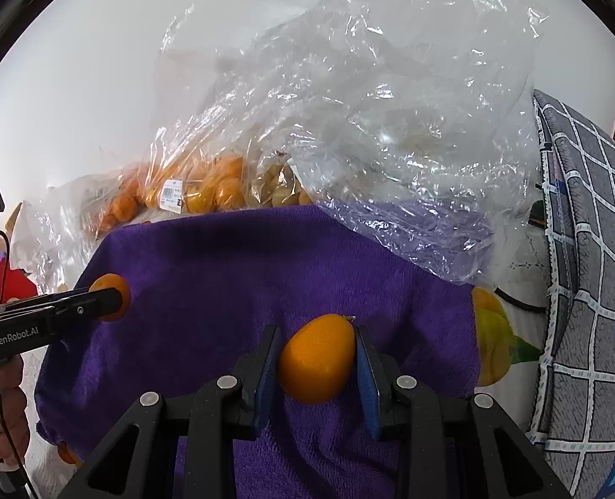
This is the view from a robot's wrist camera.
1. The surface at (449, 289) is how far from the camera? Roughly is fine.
about 12 centimeters
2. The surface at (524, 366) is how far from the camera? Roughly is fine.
about 10 centimeters
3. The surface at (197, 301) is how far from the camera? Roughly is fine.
about 18 centimeters
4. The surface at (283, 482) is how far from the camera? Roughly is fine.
about 9 centimeters
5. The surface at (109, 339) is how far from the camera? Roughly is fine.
about 18 centimeters
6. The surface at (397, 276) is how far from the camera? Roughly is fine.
about 14 centimeters
